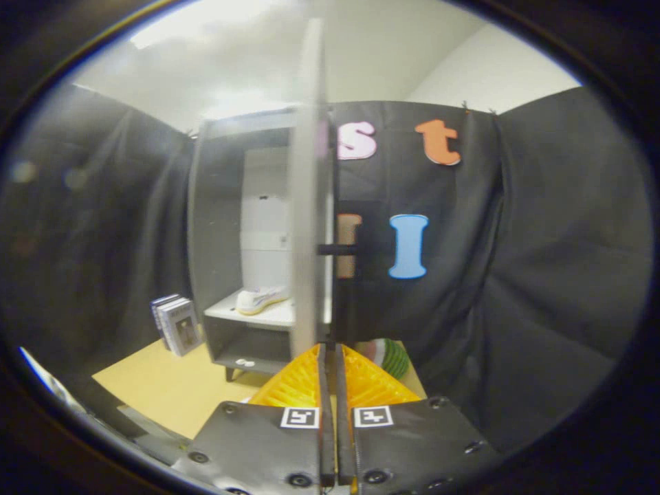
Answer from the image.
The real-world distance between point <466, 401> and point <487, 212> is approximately 1.089 metres.
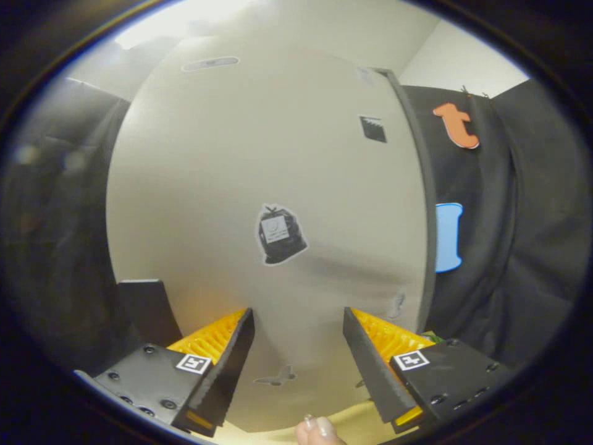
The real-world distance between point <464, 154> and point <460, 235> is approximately 0.376 metres.
